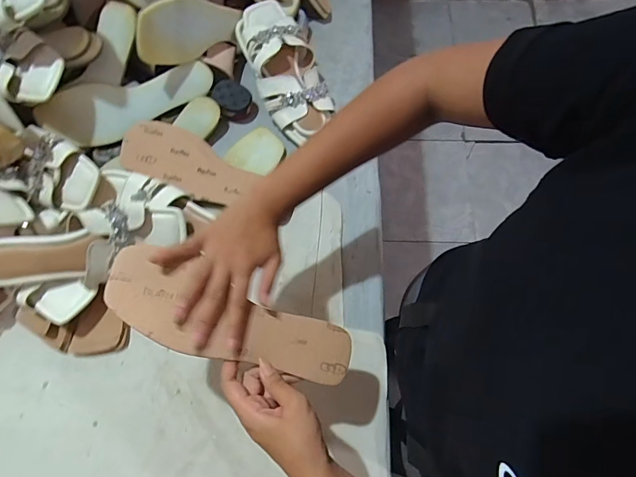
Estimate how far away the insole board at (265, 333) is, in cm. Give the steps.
Edges: (110, 269), (342, 381)
True span ≈ 24.3 cm
Span in the image = √((342 − 110)² + (381 − 269)²) = 258 px
Focal length ≈ 400 px
Distance from the camera = focal length × true span ÷ span in the image = 400 × 24.3 ÷ 258 = 37.7 cm
